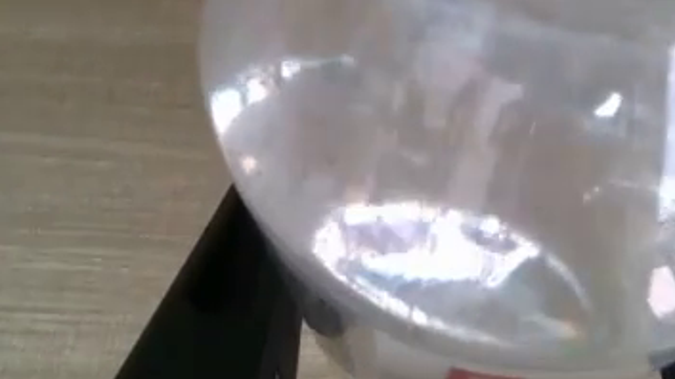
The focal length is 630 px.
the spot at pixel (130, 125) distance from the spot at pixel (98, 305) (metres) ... 0.071
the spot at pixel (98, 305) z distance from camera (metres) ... 0.225
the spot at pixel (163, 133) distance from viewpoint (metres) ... 0.251
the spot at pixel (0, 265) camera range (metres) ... 0.231
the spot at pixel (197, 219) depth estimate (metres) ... 0.237
